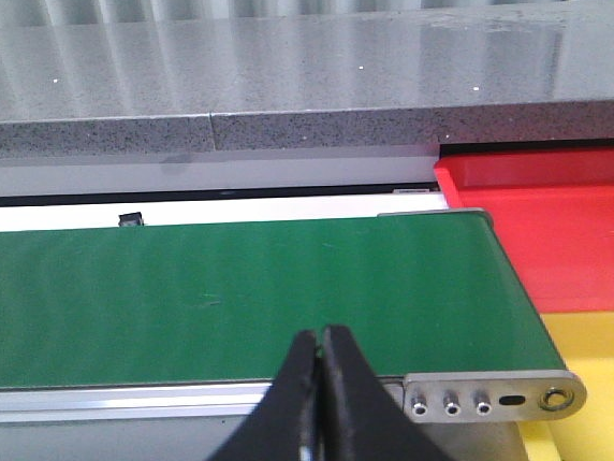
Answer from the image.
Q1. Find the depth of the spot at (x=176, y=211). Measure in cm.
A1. ~54.6 cm.

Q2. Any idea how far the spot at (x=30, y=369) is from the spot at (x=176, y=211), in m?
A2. ~0.295 m.

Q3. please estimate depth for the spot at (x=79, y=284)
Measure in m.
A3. ~0.323 m.

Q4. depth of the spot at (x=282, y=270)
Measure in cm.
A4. ~32.1 cm.

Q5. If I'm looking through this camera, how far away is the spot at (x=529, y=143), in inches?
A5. ~20.3 in.

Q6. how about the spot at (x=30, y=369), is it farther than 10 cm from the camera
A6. Yep.

